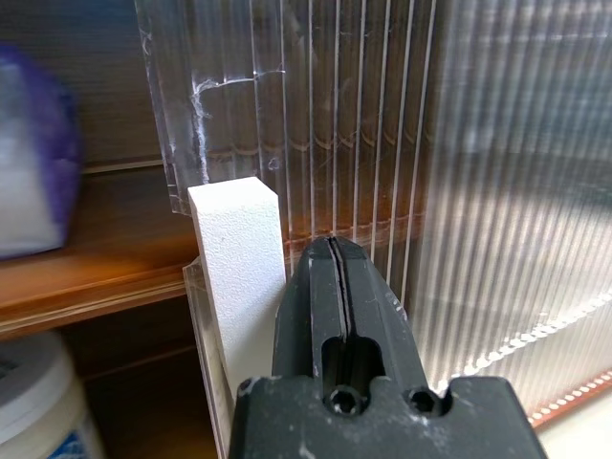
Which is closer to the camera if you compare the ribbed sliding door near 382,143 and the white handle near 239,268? white handle
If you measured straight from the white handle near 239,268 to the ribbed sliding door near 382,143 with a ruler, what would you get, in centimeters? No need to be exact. 8
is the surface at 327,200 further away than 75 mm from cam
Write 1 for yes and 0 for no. 1
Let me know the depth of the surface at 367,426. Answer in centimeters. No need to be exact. 5
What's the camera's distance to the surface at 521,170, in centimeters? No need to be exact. 17
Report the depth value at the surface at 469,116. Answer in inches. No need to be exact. 6
